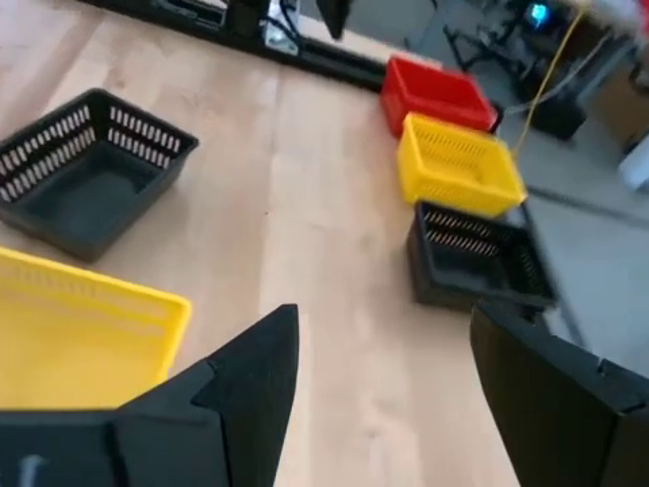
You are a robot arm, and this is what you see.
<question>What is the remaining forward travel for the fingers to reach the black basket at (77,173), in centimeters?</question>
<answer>30.2</answer>
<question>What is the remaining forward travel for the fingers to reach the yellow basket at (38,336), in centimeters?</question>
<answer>16.7</answer>
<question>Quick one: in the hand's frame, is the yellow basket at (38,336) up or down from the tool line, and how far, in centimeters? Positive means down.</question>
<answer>11.1</answer>
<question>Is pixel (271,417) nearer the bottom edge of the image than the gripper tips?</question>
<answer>yes</answer>
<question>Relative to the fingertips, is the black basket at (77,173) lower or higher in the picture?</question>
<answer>higher</answer>
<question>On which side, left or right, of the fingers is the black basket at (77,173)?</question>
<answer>left</answer>
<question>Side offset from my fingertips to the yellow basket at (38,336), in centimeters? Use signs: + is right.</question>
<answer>-22.6</answer>
